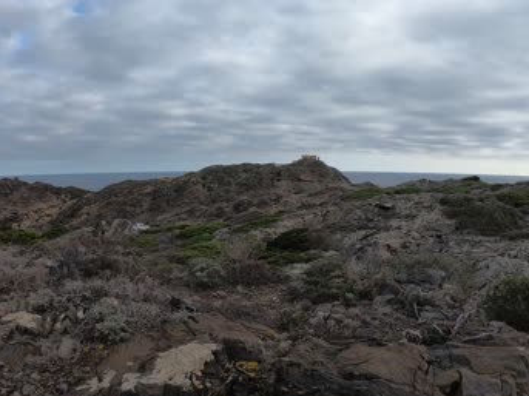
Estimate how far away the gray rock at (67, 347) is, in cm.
588.3
